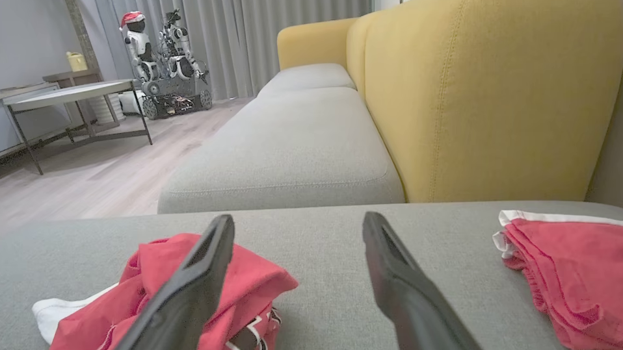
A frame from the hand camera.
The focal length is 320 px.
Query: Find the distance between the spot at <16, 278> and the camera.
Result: 0.390 meters, roughly.
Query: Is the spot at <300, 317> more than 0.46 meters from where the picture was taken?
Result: No
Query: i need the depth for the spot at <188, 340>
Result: 0.068 meters or so.
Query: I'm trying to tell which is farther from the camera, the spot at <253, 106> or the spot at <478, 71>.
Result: The spot at <253, 106> is the farther one.
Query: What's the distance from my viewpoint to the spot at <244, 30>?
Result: Its depth is about 3.672 meters.
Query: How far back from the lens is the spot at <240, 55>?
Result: I'd estimate 3.775 meters.
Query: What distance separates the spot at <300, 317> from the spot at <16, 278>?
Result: Roughly 0.399 meters.
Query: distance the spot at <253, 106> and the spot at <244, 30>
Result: Best guess: 2.653 meters.
